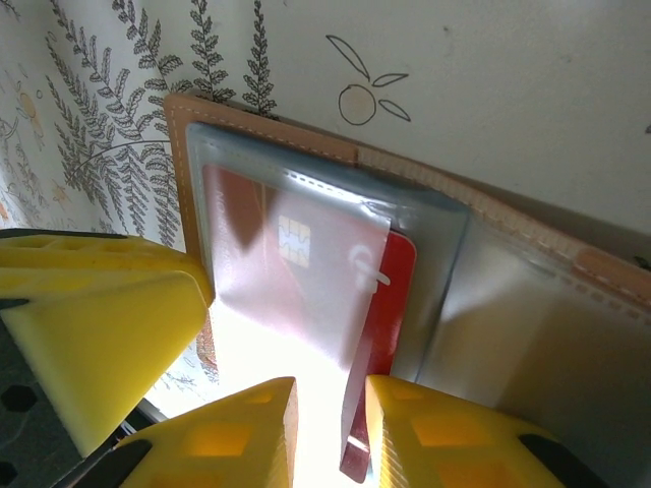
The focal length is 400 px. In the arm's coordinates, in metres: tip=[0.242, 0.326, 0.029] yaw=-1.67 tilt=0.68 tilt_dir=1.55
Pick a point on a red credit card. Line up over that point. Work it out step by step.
Red credit card: pixel (378, 341)
Where the gripper would land: (349, 378)
Offset right in the image ≈ 0.007 m
Offset up in the image ≈ 0.016 m
Image right, in the arm's axes = (cos(yaw), sin(yaw)) = (cos(-1.67), sin(-1.67)) = (-0.099, -0.995)
Image up, in the arm's axes = (-sin(yaw), cos(yaw)) = (0.995, -0.099)
Move = offset right × image right + offset up × image up = 0.007 × (-0.099, -0.995) + 0.016 × (0.995, -0.099) = (0.015, -0.009) m
New position = tip + move = (0.242, 0.326) + (0.015, -0.009) = (0.257, 0.317) m
Length of the move = √(0.015² + (-0.009)²) = 0.017 m
Lined up before the move (within 0.02 m)? 0.017 < 0.02, so yes
